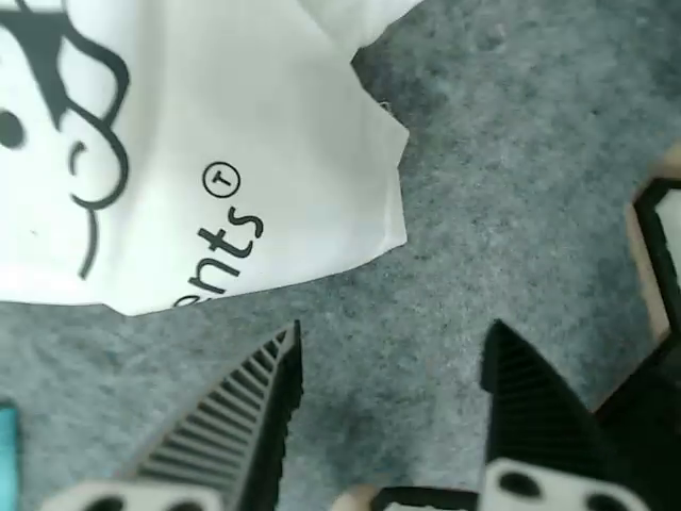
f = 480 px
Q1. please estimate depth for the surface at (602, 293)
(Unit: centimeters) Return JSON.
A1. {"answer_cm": 19.7}

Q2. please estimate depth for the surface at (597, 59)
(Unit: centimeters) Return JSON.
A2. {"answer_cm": 17.6}

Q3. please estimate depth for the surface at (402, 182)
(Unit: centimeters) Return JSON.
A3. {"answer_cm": 18.8}

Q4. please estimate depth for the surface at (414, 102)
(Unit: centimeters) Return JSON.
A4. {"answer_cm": 18.1}

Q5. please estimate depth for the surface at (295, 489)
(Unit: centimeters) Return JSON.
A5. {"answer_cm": 22.0}

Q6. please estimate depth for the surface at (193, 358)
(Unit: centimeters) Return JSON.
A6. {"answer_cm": 20.6}

